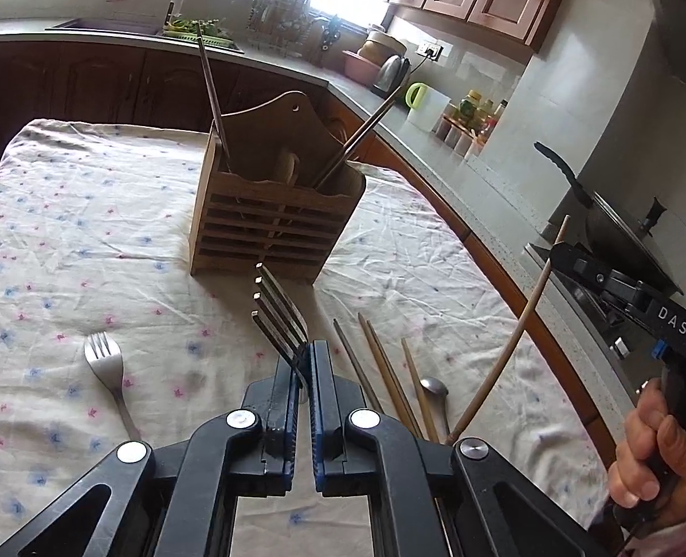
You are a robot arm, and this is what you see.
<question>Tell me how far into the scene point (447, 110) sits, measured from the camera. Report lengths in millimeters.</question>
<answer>1225 mm</answer>
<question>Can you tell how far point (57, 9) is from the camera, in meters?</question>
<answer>0.880 m</answer>
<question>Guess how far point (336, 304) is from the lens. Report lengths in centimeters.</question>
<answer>40.1 cm</answer>
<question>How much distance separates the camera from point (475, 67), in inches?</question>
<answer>51.7 in</answer>
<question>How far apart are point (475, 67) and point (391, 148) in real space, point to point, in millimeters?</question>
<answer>835 mm</answer>
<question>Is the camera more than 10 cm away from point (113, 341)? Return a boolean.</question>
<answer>true</answer>
